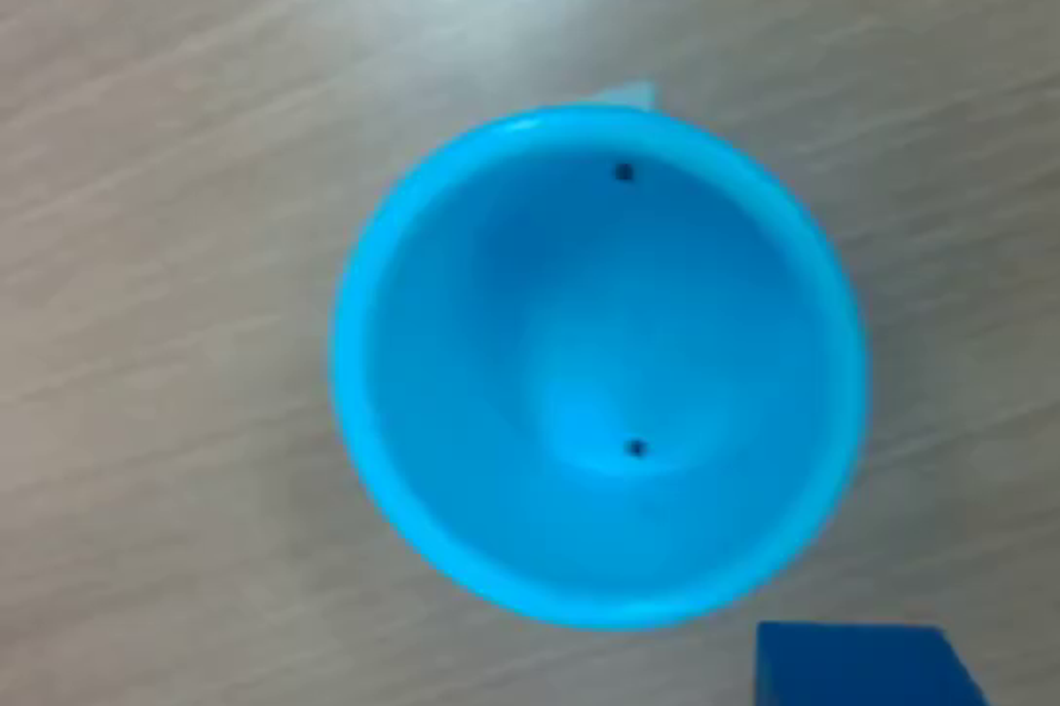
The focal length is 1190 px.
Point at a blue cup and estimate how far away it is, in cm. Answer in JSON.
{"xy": [599, 371], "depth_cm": 29.1}
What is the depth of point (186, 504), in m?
0.320
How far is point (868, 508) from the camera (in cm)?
29.6
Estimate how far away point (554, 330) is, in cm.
29.0
